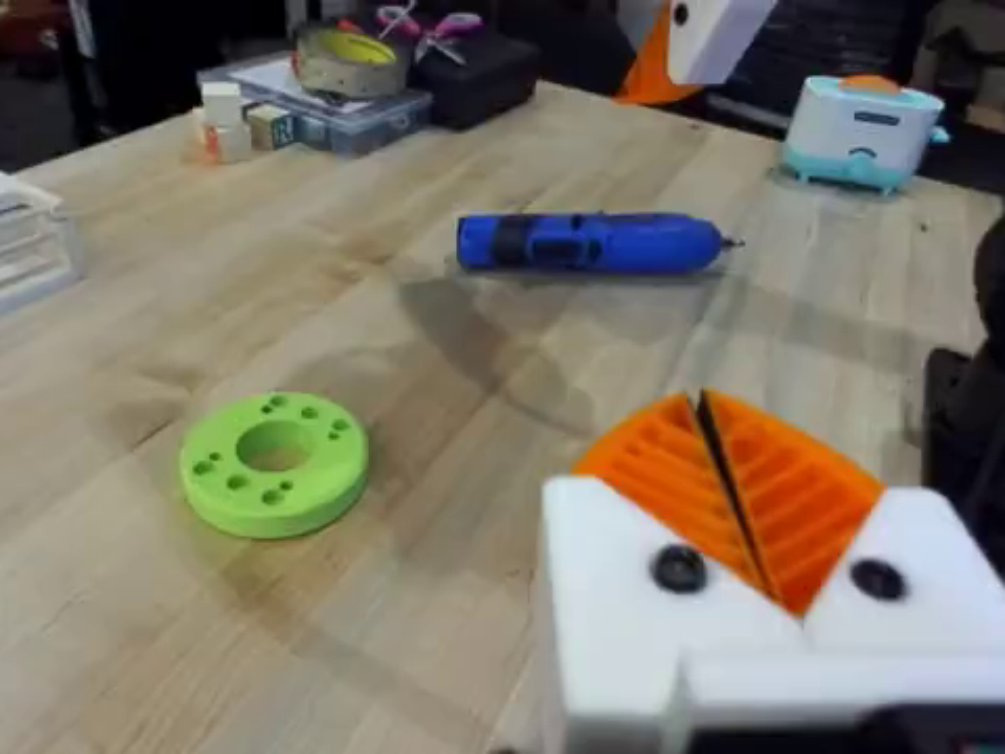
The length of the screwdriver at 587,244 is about 0.220 m.
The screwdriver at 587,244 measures 0.044 m across.
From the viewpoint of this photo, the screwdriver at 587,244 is 0.555 m away.
